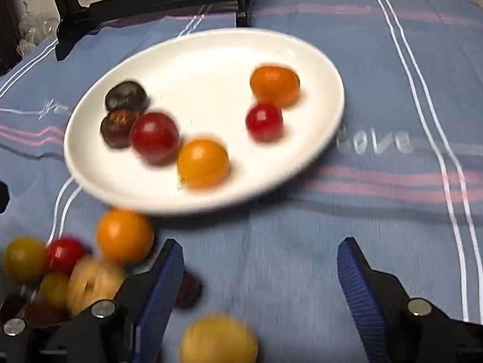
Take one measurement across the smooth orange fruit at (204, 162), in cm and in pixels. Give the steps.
Physical size ≈ 3.8 cm
Edge pixels: (177, 169), (228, 156)
Size in the image = √((228 - 177)² + (169 - 156)²) = 53 px
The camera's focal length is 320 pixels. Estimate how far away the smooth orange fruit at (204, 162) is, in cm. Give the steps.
Distance = focal length × physical size / size in the image = 320 × 3.8 / 53 = 22.9 cm
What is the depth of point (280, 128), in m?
0.252
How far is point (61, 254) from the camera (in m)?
0.183
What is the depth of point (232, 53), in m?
0.353
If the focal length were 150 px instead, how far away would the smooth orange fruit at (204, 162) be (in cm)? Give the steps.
Distance = focal length × physical size / size in the image = 150 × 3.8 / 53 = 10.8 cm
